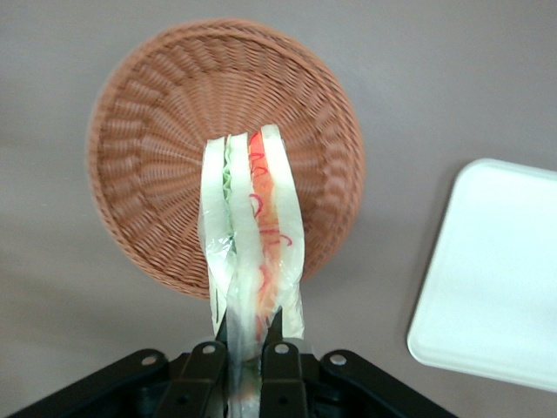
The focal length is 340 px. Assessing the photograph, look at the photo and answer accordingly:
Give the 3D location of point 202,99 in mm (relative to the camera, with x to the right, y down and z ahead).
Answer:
(-89, -129, 382)

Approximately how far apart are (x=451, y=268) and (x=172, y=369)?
1.291ft

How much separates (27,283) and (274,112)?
401mm

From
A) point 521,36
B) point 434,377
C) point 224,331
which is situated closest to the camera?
point 224,331

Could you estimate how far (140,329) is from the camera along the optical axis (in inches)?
18.05

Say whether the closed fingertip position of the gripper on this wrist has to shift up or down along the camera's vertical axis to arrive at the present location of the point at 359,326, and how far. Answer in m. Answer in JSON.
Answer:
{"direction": "down", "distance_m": 0.096}

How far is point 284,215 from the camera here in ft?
0.482

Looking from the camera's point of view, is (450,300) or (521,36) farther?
(450,300)

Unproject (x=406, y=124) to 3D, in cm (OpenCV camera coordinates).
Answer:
(14.4, -10.3, 38.8)

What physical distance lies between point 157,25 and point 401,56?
10.88 inches

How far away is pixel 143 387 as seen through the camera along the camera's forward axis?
0.101 metres

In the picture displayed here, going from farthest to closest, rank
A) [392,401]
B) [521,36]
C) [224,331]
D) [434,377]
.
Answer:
[434,377] → [521,36] → [224,331] → [392,401]

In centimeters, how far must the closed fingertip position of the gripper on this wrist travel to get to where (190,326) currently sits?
32.7

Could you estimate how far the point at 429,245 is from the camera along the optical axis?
41.5 cm

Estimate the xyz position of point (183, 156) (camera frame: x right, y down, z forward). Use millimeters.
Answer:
(-115, -67, 397)

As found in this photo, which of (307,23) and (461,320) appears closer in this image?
(307,23)

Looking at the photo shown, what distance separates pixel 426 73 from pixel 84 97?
398mm

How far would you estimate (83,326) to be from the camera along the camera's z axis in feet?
1.516

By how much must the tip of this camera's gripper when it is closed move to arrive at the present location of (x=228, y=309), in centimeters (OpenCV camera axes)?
(-0.8, -1.5, -3.1)

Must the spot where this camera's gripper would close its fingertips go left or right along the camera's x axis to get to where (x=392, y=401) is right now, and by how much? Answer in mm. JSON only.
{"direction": "right", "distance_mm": 42}

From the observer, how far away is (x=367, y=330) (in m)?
0.442

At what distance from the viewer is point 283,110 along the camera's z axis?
1.229ft

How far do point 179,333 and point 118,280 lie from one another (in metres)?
0.107

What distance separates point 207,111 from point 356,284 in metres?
0.278

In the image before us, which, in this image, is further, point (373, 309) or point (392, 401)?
point (373, 309)

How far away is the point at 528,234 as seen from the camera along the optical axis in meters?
0.405

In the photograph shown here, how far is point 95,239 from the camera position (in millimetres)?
436
